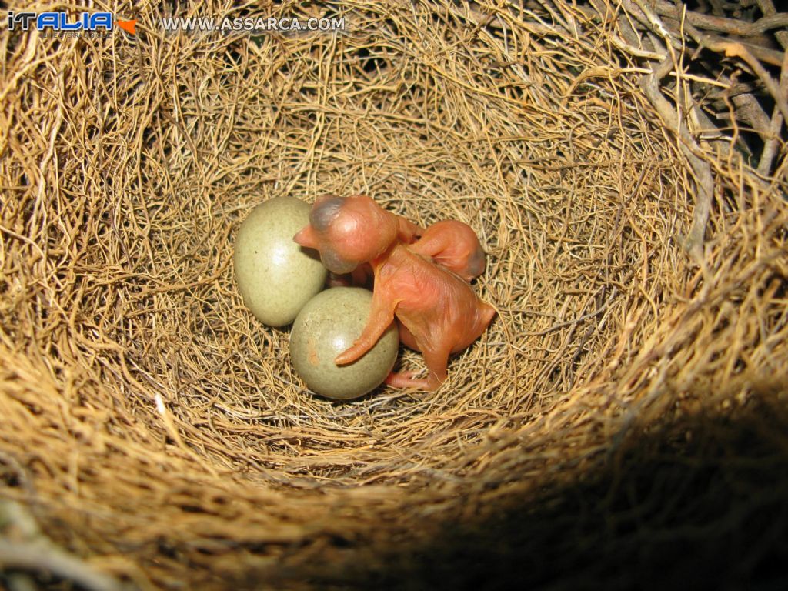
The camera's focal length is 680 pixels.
Tell me the distance from the viewpoint to the pale green egg at <275, 262>. (in mm) A rough figure will do. Write numbers in words. one hundred forty-three millimetres
Camera distance of the surface at <573, 266>, in mm? A rough figure will do. Write numbers in words. one hundred forty-seven millimetres
please estimate depth for the surface at <23, 328>
(in mm) A rough figure will do. Write numbers in words. one hundred sixteen millimetres
Is the surface at <239, 41> less than 300 millimetres away from where the picture was taken? Answer yes or no. yes
At what distance from the camera does the surface at <276, 59> appear, in mm? A rough figure will do. Write numbers in words. one hundred sixty millimetres
